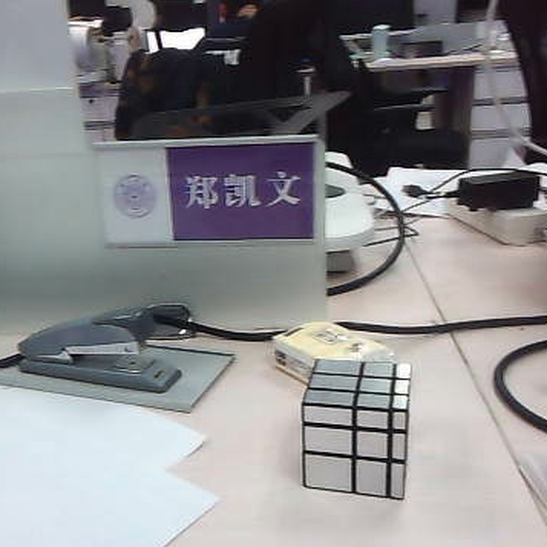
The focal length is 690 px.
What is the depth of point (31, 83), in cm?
69.6
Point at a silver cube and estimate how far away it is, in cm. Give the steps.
Location: (356, 428)
Endpoints: (352, 493), (357, 362)
Span in pixels = √((357 - 352)² + (493 - 362)²) = 131 px
True span ≈ 7.7 cm
Distance from the camera = focal length · true span / span in pixels = 690 · 7.7 / 131 = 40.6 cm
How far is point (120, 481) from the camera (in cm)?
42.5
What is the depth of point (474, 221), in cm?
84.9
